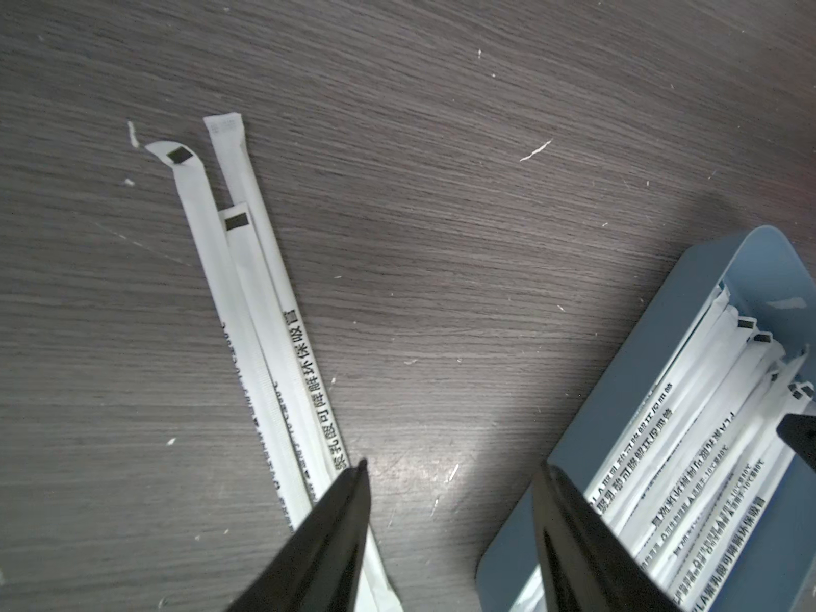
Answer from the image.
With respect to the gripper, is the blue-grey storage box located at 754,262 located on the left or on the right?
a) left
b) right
b) right
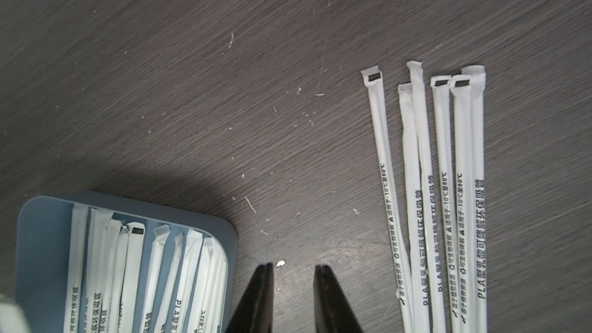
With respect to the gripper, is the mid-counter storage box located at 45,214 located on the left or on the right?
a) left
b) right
a) left
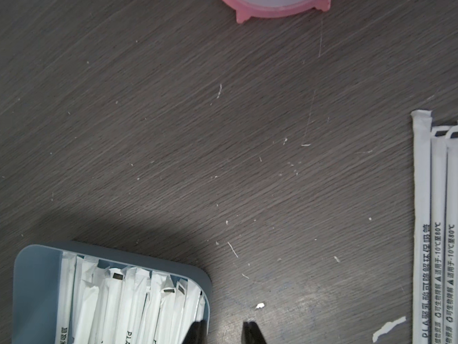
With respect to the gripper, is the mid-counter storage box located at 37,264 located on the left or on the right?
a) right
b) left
b) left
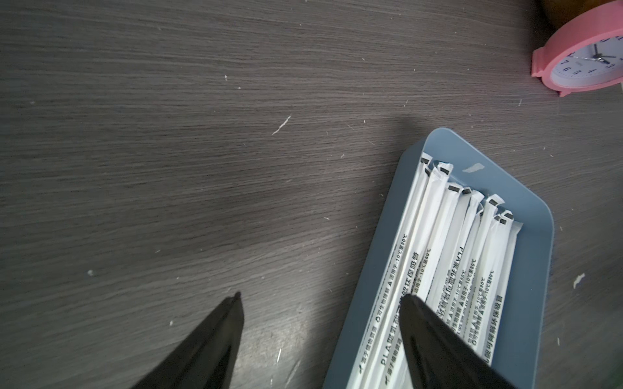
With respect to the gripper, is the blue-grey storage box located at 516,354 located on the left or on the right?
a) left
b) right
b) right
